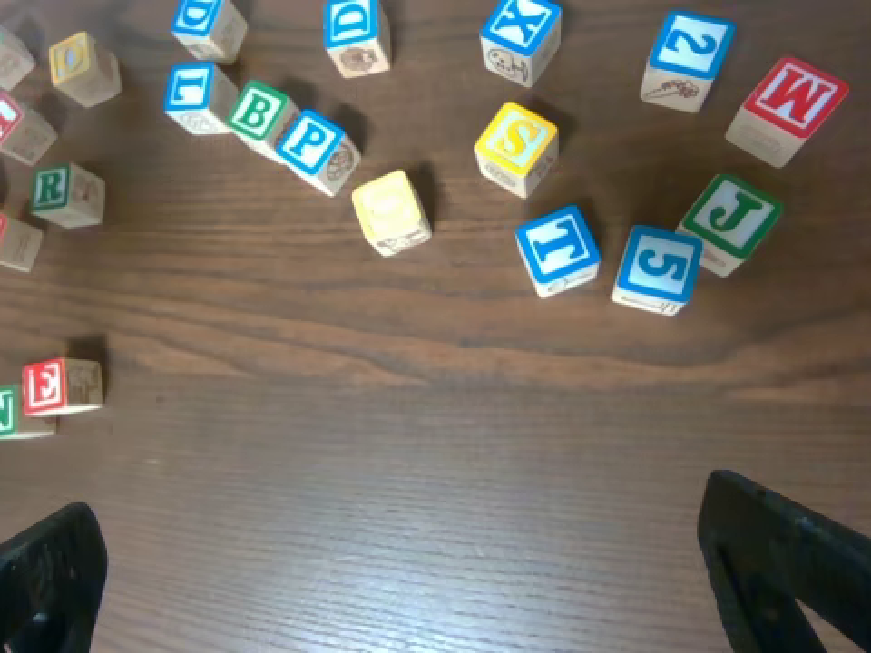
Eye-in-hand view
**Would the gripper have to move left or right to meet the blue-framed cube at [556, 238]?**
Relative to the gripper, the blue-framed cube at [556, 238] is on the right.

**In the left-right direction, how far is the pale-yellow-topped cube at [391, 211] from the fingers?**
The lateral shift required before the jaws line up with the pale-yellow-topped cube at [391, 211] is 0.3 centimetres to the right.

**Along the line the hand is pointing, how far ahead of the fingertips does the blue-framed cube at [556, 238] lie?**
Along the gripper's pointing direction, the blue-framed cube at [556, 238] lies ahead of the fingertips by 19.0 centimetres.

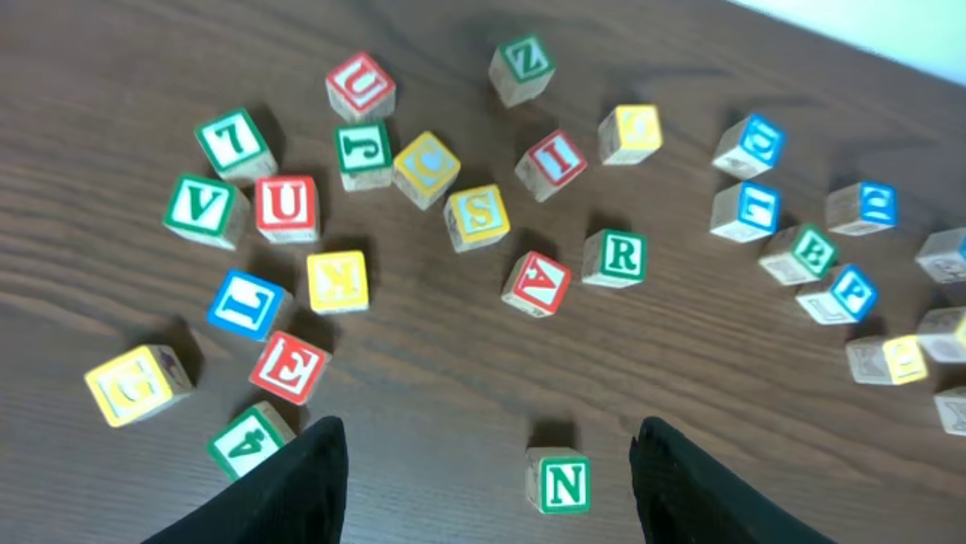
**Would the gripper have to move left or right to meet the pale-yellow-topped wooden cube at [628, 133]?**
Relative to the gripper, the pale-yellow-topped wooden cube at [628, 133] is on the right.

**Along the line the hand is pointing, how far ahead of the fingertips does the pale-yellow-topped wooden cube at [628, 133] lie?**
Along the gripper's pointing direction, the pale-yellow-topped wooden cube at [628, 133] lies ahead of the fingertips by 25.4 centimetres.

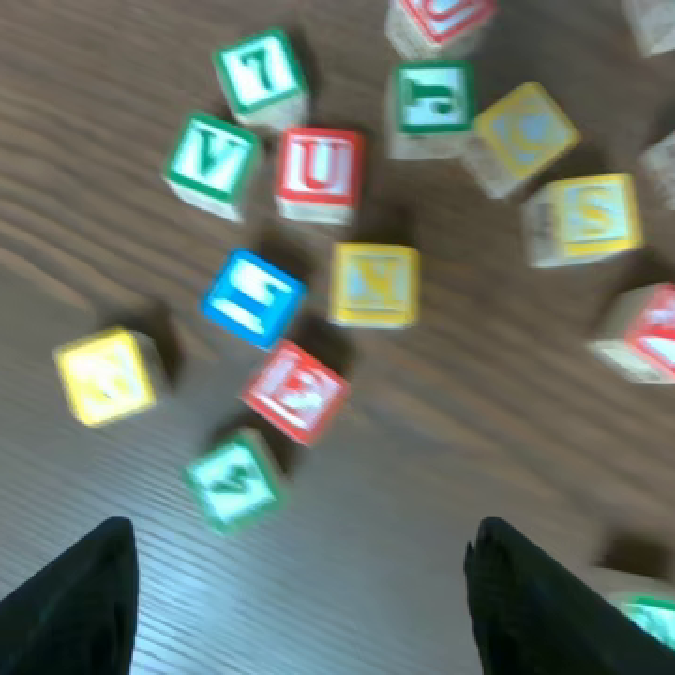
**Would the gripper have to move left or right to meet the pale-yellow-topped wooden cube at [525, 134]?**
Relative to the gripper, the pale-yellow-topped wooden cube at [525, 134] is on the right.

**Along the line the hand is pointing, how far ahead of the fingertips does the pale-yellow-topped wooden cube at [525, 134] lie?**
Along the gripper's pointing direction, the pale-yellow-topped wooden cube at [525, 134] lies ahead of the fingertips by 17.7 centimetres.

